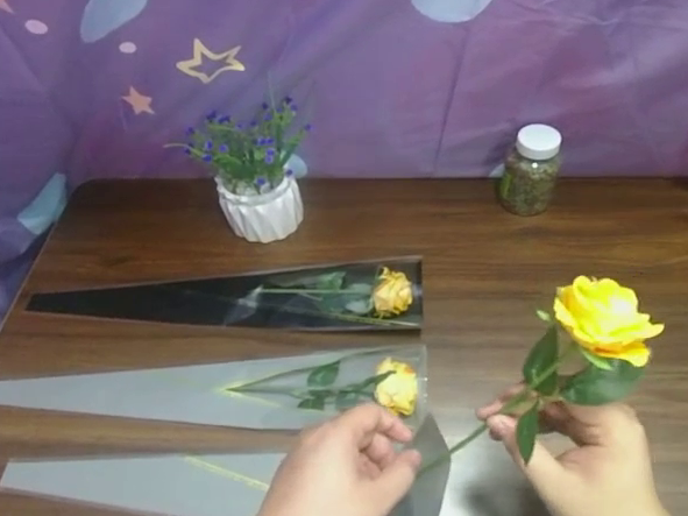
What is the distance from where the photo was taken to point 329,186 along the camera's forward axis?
0.748 meters

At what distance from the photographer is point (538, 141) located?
0.606 meters

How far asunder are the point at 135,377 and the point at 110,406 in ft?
0.116

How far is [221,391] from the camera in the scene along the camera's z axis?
1.851ft

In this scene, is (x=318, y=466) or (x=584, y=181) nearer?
(x=318, y=466)

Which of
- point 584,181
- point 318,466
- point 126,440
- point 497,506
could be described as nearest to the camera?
point 318,466

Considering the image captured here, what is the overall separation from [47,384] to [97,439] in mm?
90

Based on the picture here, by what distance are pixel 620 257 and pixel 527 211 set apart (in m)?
0.120

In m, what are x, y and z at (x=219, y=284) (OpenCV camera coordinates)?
(-0.137, 0.033, 0.646)

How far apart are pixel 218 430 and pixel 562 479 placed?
32.4cm

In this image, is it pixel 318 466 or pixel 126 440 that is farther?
pixel 126 440

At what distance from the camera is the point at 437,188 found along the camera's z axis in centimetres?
72.1

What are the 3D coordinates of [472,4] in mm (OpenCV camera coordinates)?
(111, -241, 479)

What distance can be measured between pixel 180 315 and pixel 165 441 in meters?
0.147

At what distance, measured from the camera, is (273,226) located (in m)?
0.665

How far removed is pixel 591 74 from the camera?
1.768ft

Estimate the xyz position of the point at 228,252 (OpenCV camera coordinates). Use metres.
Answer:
(-0.135, -0.008, 0.687)

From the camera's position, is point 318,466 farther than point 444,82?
No

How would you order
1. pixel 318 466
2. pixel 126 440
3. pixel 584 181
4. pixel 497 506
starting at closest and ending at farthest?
pixel 318 466 → pixel 497 506 → pixel 126 440 → pixel 584 181

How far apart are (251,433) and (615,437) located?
1.092 ft

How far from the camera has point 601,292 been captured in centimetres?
28.4

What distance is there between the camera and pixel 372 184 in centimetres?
73.8

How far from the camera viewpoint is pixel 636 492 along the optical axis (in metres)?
0.323
